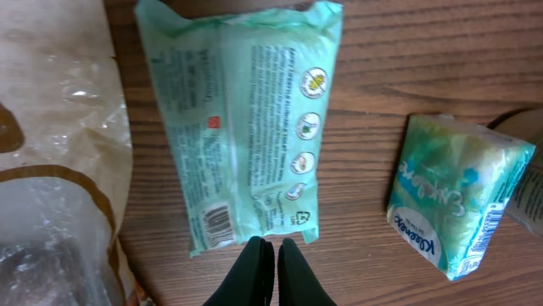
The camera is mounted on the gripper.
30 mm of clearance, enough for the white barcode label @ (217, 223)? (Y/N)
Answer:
Y
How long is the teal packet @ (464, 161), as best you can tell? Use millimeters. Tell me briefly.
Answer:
The actual length of the teal packet @ (464, 161) is close to 74 mm.
